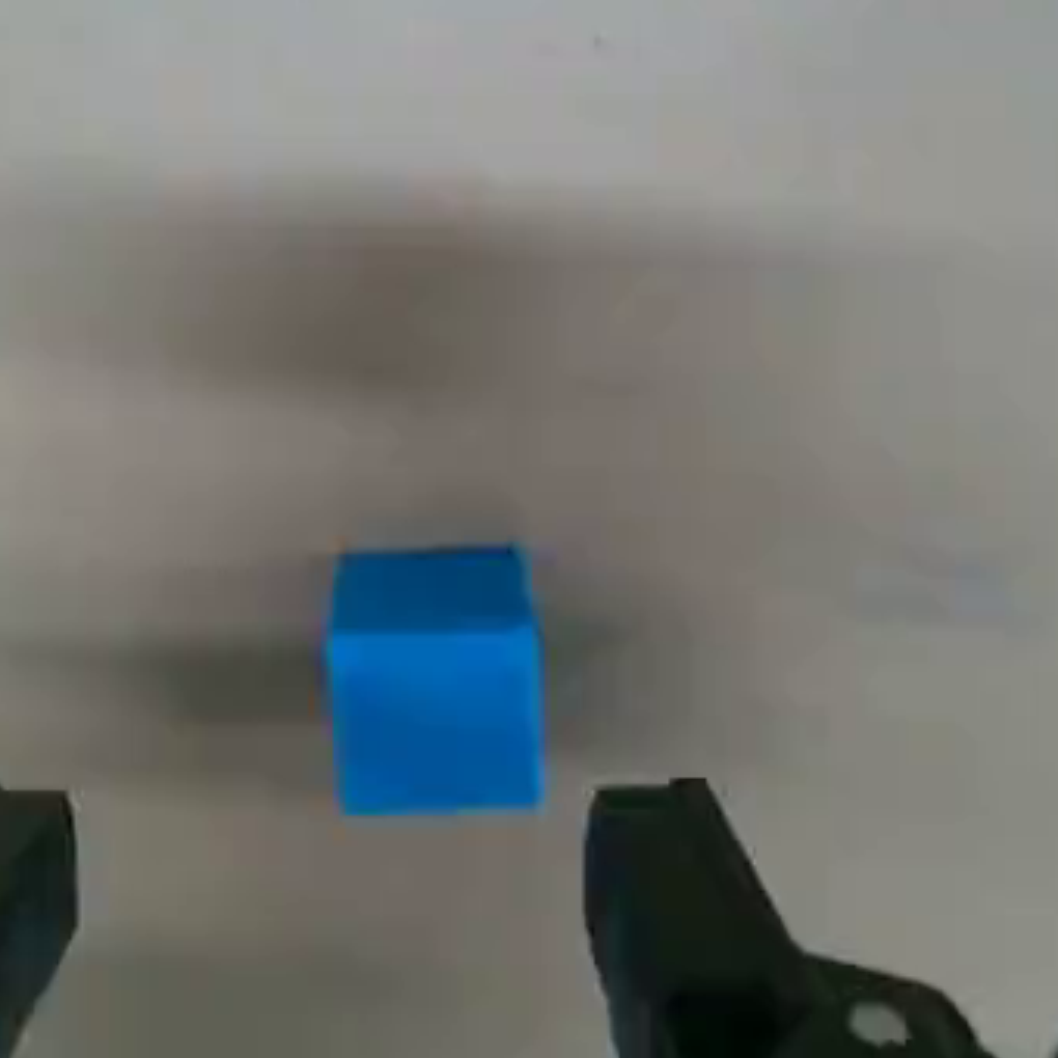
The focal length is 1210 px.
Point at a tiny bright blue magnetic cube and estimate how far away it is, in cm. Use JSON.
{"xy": [430, 642], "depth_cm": 19.5}
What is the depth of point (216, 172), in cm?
20.7
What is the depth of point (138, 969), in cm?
25.6
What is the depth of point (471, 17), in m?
0.20
